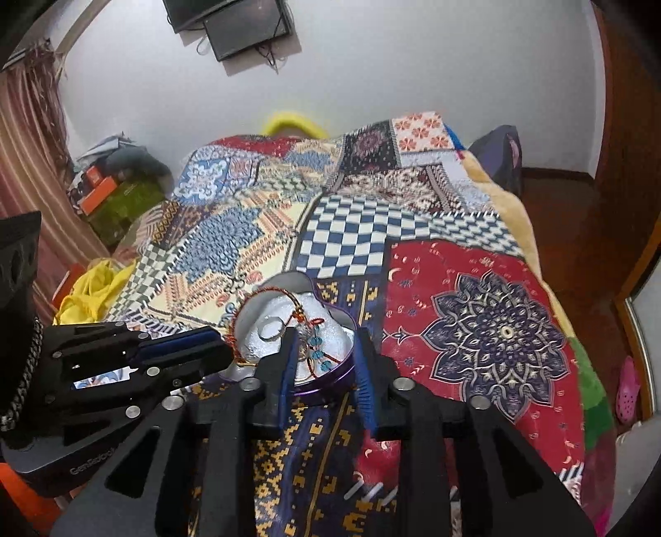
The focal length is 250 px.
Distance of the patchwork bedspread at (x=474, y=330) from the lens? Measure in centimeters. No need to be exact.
15 cm
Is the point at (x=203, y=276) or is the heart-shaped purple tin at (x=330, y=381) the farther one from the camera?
the point at (x=203, y=276)
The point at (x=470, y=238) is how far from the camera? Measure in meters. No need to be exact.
0.24 m
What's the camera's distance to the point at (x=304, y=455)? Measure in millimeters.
122 mm
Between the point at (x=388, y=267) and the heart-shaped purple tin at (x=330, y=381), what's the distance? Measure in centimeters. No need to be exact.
11 cm
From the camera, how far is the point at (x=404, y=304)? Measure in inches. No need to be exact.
7 in
